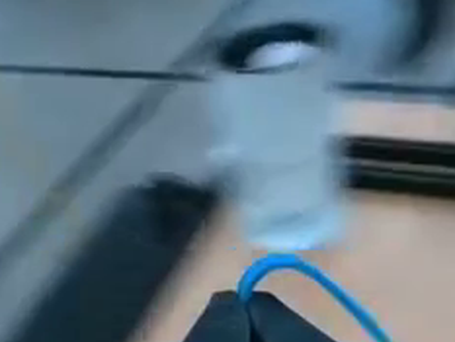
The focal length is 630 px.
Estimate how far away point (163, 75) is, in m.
2.976
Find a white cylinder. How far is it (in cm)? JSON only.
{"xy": [272, 88], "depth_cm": 50.0}
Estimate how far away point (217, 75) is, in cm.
51.8
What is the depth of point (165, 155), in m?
2.418
